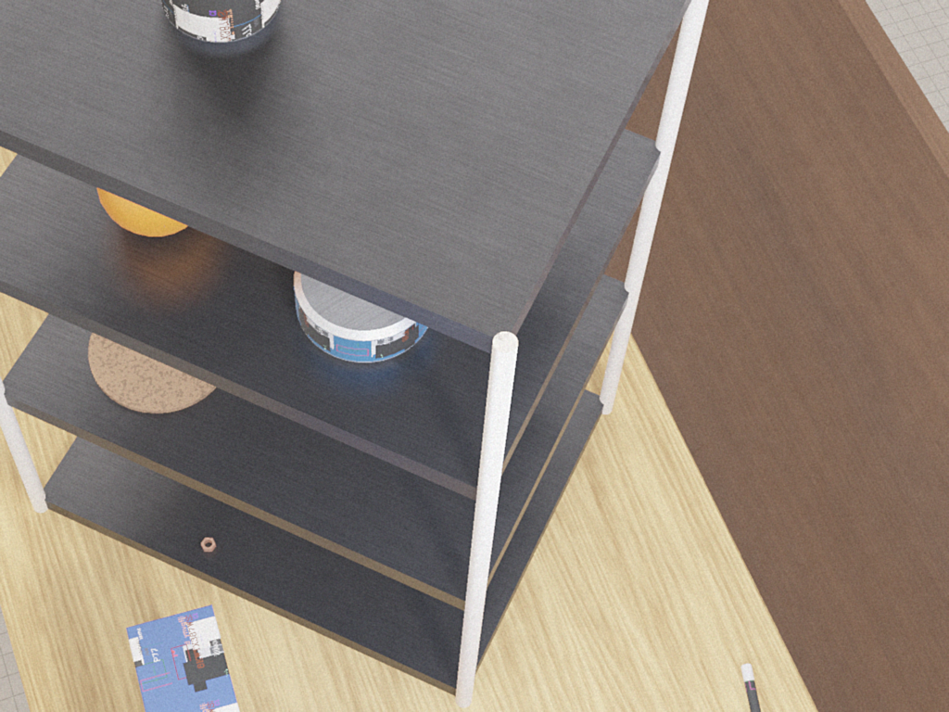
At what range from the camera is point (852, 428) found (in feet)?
5.210

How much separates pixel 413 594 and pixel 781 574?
1.962 feet

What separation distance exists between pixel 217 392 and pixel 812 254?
0.561 m

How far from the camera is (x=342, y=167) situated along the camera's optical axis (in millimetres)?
951

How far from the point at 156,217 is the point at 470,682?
1.457 ft

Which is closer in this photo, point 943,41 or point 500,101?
point 500,101

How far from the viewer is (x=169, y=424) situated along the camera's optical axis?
4.157 feet

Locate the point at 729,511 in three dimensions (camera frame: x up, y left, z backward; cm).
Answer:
(-17.0, -27.9, -196.8)

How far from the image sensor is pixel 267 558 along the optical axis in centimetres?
141.0

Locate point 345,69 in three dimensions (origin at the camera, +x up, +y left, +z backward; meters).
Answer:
(0.156, 0.071, -0.983)

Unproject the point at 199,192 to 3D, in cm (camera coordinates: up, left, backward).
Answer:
(8.5, 14.3, -93.9)

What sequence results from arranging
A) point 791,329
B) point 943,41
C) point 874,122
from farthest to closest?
point 943,41
point 791,329
point 874,122

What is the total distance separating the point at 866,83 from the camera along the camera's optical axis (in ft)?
4.490

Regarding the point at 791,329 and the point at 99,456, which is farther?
the point at 791,329

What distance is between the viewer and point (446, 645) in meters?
1.381

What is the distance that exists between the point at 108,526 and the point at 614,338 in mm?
424

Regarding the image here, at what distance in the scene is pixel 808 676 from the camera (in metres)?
1.887

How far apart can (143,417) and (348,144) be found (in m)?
0.385

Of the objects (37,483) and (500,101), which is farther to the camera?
(37,483)

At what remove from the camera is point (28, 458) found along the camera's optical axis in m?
1.362

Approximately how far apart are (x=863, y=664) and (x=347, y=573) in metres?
0.587

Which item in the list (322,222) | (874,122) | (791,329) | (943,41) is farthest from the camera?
(943,41)

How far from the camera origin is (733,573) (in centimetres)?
144.0
